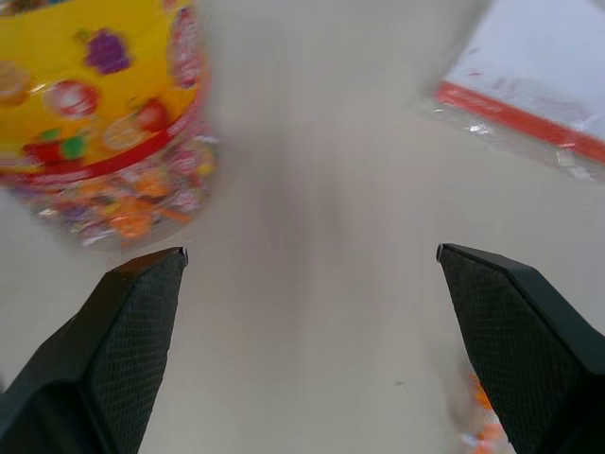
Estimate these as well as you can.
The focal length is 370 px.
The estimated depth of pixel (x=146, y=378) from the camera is 7.3cm.
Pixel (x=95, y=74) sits 14.4cm from the camera.
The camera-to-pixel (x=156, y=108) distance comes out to 17.6cm.
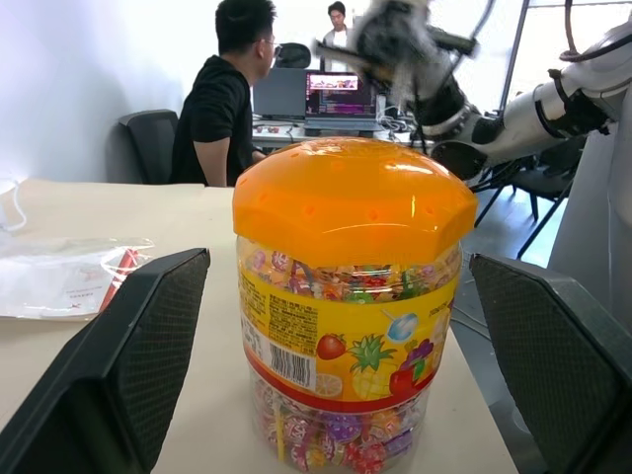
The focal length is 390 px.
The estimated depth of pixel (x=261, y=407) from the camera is 24.8cm.
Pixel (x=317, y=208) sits 16.7cm from the camera.
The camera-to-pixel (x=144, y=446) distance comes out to 6.5cm.
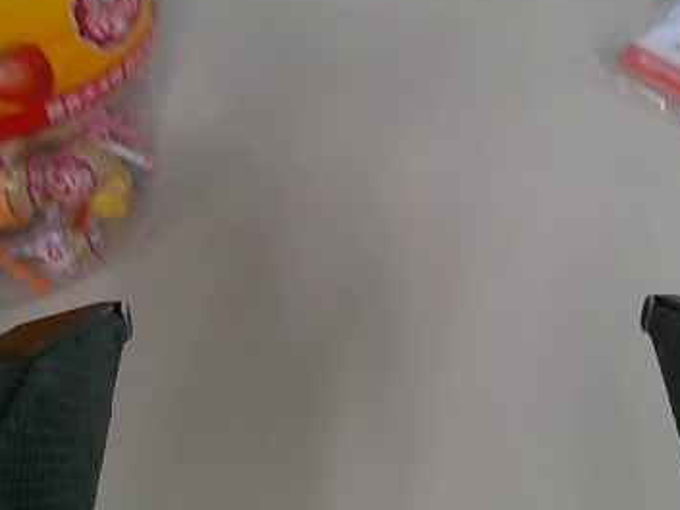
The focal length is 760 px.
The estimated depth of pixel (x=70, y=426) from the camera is 8.2cm.
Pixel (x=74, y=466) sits 8.2cm from the camera.
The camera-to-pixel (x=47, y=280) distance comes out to 26.1cm.
